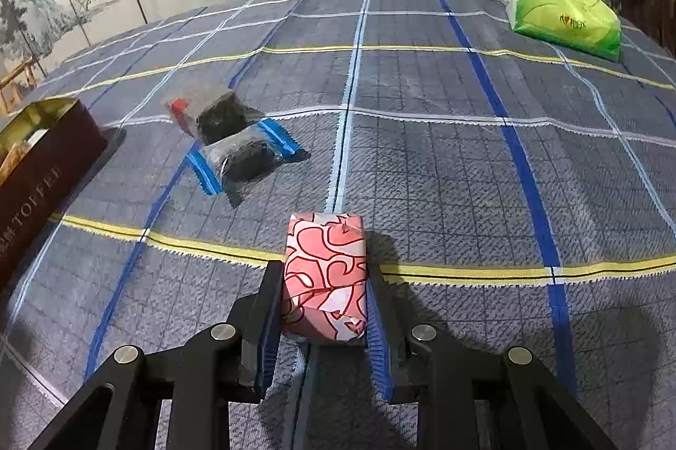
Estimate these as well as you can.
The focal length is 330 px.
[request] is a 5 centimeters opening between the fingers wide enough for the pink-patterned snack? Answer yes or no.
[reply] yes
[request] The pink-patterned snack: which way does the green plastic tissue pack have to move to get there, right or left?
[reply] left
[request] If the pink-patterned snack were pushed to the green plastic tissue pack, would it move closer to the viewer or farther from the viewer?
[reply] farther
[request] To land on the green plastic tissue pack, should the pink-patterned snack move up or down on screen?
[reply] up
